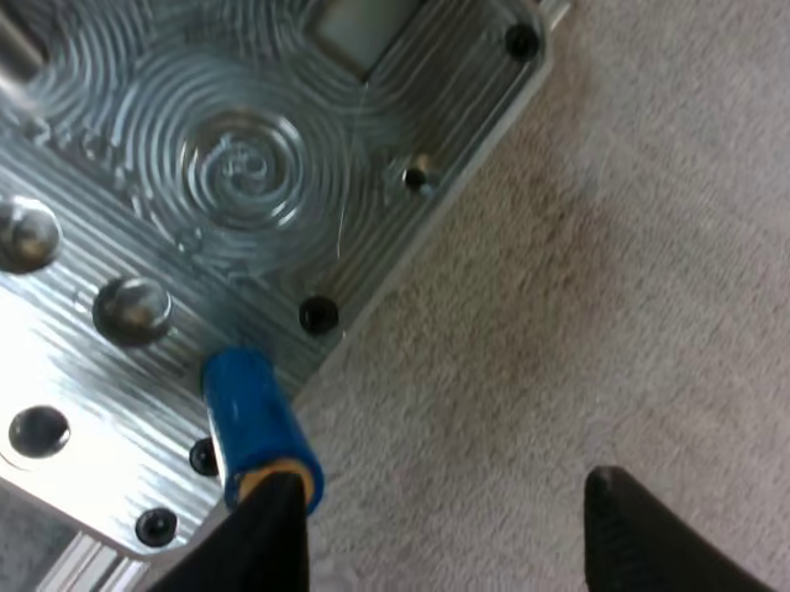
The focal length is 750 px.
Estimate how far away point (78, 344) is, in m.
0.182
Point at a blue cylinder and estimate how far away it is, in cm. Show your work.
Pixel: (256, 431)
Edges: (214, 442), (298, 425)
Span in the image = √((298 - 214)² + (442 - 425)²) = 86 px
True span ≈ 1.8 cm
Distance = focal length × true span / span in the image = 750 × 1.8 / 86 = 15.7 cm
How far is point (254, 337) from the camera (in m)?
0.194
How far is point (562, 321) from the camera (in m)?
0.282
